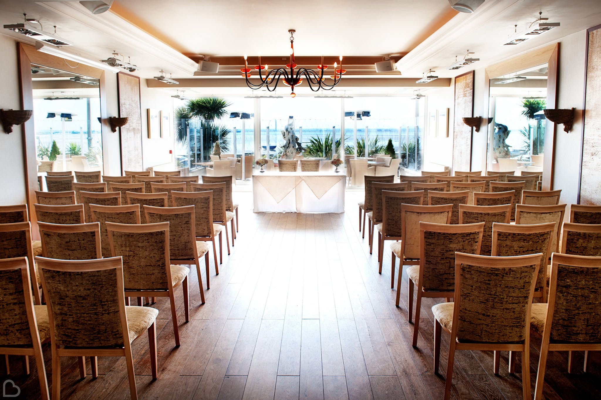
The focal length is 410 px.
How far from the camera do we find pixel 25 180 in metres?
6.09

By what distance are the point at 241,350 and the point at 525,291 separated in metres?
1.89

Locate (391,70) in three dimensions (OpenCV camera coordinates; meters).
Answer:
(1.84, -2.61, 8.34)

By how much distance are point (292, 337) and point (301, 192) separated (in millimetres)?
5175

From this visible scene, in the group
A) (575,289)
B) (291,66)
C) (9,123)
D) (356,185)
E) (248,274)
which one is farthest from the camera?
(356,185)

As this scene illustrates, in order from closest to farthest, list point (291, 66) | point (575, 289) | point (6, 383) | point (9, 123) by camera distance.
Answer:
point (575, 289), point (6, 383), point (9, 123), point (291, 66)

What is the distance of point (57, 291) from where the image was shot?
2.10m

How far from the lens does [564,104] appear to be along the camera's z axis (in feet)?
19.4

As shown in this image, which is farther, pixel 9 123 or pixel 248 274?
pixel 9 123

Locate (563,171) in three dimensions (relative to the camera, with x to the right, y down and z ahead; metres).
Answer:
(3.81, -0.42, 5.99)

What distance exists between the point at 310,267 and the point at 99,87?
19.2 ft

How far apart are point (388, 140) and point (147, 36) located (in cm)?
834

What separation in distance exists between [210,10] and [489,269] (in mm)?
4796

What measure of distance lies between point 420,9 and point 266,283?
13.1 feet

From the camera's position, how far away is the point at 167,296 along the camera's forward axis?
3.08 metres

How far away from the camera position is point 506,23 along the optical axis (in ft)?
16.5

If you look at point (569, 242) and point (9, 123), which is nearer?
point (569, 242)

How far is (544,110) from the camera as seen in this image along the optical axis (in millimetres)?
5891

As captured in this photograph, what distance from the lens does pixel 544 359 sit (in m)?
2.17

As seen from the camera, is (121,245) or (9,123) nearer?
(121,245)

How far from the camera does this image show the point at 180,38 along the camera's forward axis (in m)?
7.03

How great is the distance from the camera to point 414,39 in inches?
281

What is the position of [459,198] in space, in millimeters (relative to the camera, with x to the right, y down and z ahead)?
(1629, -11, 4230)
